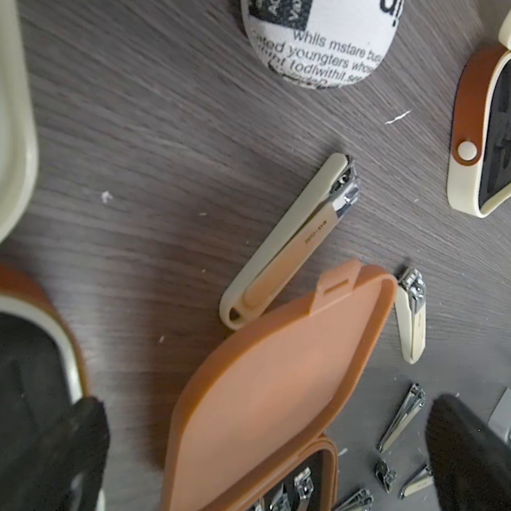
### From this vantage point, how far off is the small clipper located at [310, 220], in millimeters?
About 169 millimeters

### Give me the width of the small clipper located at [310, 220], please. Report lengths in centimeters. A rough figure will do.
About 2 centimeters

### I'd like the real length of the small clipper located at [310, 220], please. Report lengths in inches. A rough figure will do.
About 3 inches

